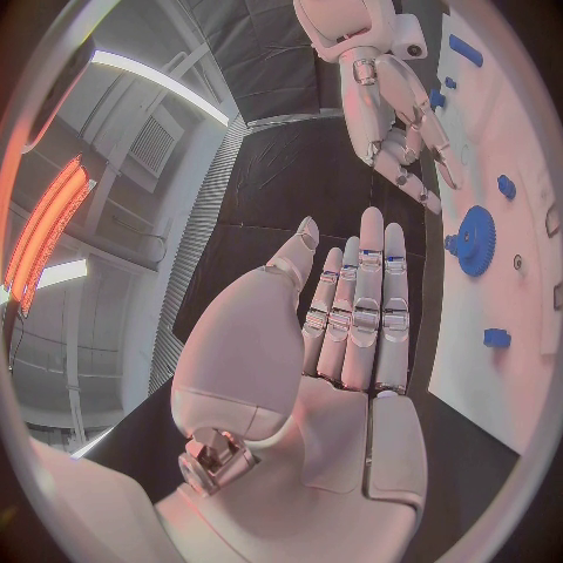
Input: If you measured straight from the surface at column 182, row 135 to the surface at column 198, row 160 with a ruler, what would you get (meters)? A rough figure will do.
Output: 0.54
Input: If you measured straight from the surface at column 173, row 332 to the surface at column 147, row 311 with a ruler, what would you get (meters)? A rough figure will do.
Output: 0.67
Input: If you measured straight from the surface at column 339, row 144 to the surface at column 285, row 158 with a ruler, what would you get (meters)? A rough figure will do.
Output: 0.36
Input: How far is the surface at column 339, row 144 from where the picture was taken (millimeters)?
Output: 791
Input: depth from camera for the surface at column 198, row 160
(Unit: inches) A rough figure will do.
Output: 57
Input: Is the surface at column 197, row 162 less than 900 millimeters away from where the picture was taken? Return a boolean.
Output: false
